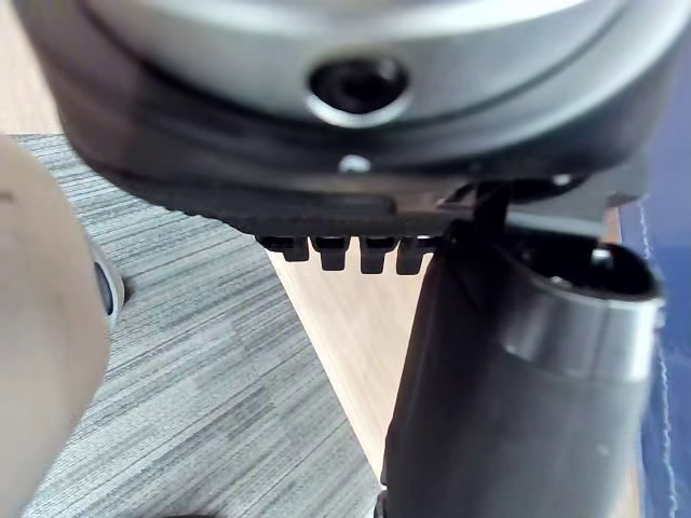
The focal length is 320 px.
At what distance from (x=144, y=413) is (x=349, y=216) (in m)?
0.56

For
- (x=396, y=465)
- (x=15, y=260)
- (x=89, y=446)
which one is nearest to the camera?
(x=396, y=465)

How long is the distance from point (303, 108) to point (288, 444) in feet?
2.15

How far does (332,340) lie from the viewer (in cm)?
61.5

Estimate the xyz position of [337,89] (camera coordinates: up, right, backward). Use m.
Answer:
(0.027, -0.003, -0.045)

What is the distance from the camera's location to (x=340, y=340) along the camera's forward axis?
622 mm

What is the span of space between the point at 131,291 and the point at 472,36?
57.4cm

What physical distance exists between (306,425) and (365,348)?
0.18 metres

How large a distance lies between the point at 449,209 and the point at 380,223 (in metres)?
0.02

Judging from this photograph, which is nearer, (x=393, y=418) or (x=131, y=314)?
(x=393, y=418)

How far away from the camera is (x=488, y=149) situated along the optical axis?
4.7 cm

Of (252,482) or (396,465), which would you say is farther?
(252,482)

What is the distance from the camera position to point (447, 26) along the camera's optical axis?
0.04 m

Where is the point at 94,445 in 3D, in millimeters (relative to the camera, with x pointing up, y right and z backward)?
(-232, -368, -445)

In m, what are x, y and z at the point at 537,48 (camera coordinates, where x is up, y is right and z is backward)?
(0.029, 0.022, -0.040)

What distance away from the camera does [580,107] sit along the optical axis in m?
0.04

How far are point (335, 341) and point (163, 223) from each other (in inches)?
13.96

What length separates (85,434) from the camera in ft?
1.45

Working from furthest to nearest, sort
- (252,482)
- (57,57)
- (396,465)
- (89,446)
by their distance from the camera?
(252,482), (89,446), (396,465), (57,57)

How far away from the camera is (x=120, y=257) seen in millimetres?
482

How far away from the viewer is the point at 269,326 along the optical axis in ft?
1.96

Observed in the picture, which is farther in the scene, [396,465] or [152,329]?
[152,329]

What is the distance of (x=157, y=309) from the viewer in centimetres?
50.2
